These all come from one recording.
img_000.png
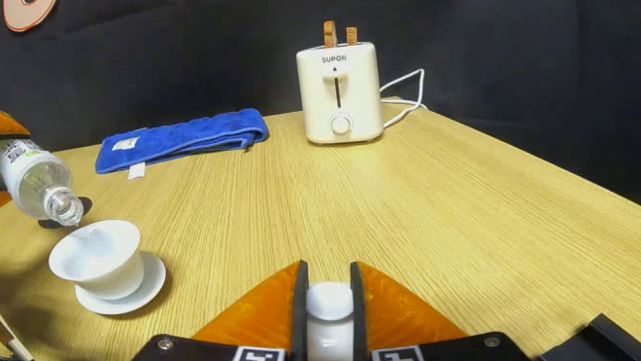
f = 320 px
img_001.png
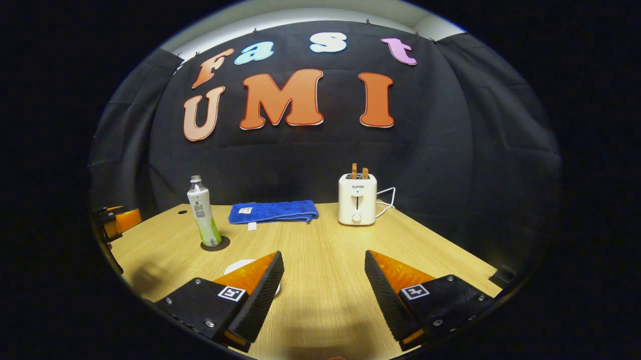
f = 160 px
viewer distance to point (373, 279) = 104 mm.
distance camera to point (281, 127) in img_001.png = 677 mm.
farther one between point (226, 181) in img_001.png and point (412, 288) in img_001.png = Point (226, 181) in img_001.png.
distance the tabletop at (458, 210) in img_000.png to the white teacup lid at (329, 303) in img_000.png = 229 mm.
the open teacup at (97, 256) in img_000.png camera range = 189 mm.
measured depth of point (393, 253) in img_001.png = 343 mm.
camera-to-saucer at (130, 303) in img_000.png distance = 190 mm.
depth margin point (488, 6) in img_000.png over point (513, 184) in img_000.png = 311 mm.
